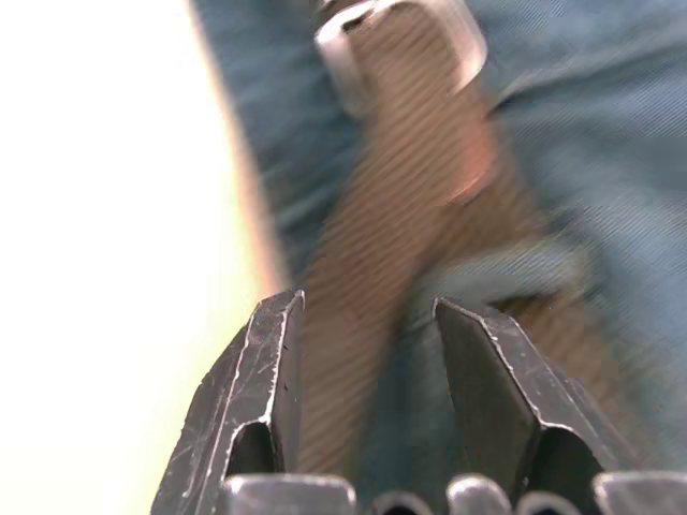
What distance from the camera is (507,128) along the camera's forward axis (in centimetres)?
14.1

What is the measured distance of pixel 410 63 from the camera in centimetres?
13.0

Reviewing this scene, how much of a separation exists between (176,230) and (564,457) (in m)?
0.128

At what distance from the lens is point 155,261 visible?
0.141 m

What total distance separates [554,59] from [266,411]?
0.486 ft

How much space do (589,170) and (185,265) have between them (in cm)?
13.6

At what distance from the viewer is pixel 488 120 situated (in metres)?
0.139

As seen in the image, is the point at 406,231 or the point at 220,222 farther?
the point at 220,222

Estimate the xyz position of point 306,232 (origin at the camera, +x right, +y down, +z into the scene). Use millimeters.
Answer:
(-13, -8, 140)

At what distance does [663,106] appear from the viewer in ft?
0.458

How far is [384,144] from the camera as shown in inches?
4.99

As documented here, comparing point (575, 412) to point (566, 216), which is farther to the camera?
point (566, 216)

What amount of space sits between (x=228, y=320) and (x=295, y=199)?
0.150ft

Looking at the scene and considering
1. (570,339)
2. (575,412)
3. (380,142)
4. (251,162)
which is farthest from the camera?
(251,162)

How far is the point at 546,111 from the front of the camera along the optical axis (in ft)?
0.461

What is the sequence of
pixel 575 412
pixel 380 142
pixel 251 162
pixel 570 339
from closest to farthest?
pixel 575 412 < pixel 570 339 < pixel 380 142 < pixel 251 162

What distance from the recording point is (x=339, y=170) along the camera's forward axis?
141 millimetres

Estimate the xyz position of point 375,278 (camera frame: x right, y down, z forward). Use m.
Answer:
(0.008, 0.006, 0.118)

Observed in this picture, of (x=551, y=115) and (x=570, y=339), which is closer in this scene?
(x=570, y=339)

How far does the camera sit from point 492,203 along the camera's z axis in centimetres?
12.2

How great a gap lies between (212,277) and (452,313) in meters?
0.083

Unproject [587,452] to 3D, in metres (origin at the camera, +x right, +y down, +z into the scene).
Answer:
(0.032, 0.026, 0.056)

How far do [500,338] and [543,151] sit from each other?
8.9 centimetres
